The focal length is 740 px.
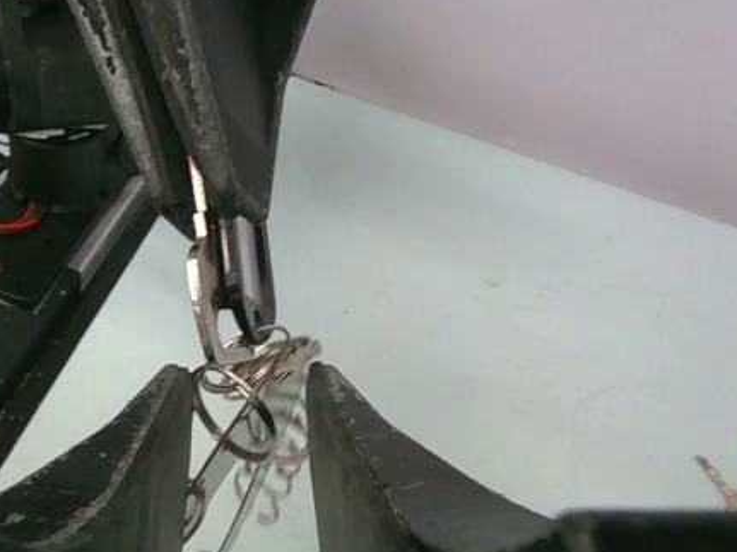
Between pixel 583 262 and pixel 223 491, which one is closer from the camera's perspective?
pixel 223 491

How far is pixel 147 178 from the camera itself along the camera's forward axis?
114 mm

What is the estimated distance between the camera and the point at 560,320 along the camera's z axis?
1.793ft

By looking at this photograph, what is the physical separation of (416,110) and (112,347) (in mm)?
429

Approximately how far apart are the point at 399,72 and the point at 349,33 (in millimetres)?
60

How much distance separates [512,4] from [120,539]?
26.18 inches

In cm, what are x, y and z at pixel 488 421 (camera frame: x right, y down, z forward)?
(7.1, 9.0, 46.8)

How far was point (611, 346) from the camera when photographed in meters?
0.543

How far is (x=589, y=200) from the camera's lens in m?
0.656

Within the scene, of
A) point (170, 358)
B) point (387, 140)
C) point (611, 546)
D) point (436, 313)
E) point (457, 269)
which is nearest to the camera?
point (611, 546)

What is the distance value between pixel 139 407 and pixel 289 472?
0.304m

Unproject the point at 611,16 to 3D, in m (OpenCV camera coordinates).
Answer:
(0.197, -0.215, 0.650)

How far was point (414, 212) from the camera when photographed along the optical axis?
1.913 ft

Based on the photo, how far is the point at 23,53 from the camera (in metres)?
0.370

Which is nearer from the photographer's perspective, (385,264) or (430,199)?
(385,264)

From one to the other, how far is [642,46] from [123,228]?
1.508ft

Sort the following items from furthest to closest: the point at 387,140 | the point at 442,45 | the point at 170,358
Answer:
1. the point at 442,45
2. the point at 387,140
3. the point at 170,358

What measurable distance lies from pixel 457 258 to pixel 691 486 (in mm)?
209

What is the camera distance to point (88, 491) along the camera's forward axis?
77 mm

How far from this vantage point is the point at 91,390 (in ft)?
1.315

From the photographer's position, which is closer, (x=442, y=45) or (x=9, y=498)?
(x=9, y=498)

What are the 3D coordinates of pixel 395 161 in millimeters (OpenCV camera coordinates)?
(20, -95, 622)

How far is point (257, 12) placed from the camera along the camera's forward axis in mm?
134
